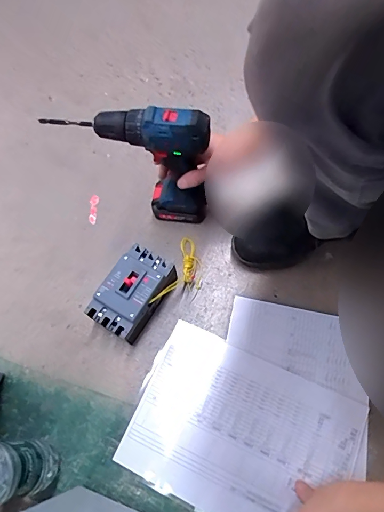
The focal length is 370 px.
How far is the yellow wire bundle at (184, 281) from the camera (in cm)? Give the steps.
Endpoints: (186, 237), (151, 303)
Actual size ~ 11.9 cm
Apparent size = sqrt((186 - 151)**2 + (303 - 237)**2) = 75 px
Distance = focal length * actual size / apparent size = 370 * 11.9 / 75 = 58.7 cm
